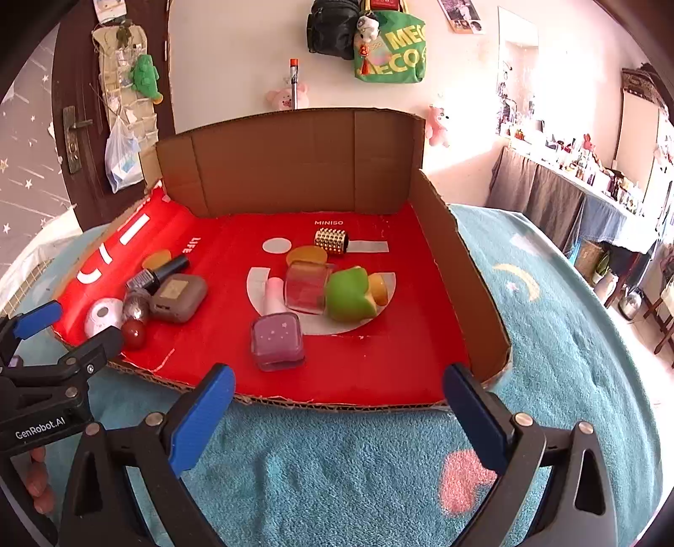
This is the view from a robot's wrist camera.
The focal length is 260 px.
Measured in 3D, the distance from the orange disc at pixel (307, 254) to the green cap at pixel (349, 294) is 8 centimetres.
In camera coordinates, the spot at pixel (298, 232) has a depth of 30 centimetres.
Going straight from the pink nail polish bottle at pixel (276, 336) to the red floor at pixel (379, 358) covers 7 centimetres.
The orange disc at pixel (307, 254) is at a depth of 23 centimetres.
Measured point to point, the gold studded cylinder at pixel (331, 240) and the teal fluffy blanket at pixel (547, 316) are 24 centimetres apart.
